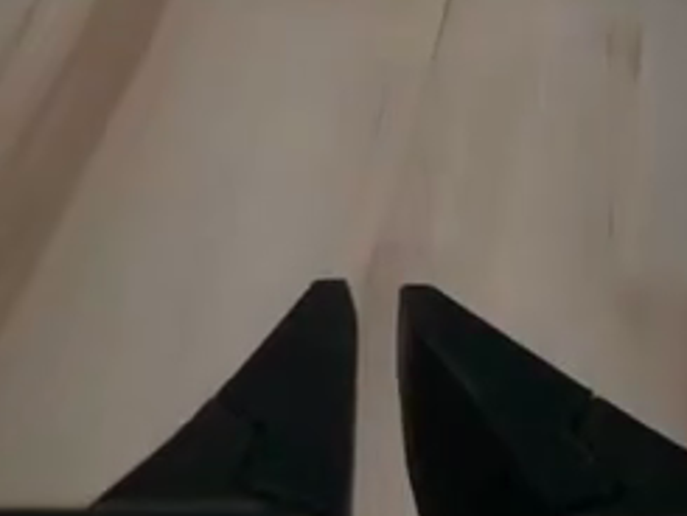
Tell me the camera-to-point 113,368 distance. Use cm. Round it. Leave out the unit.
30

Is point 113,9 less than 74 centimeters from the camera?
Yes.

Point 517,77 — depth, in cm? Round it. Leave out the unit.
39

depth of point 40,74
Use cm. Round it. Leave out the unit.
34

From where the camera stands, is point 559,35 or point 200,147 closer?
point 200,147

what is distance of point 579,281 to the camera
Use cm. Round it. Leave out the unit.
35

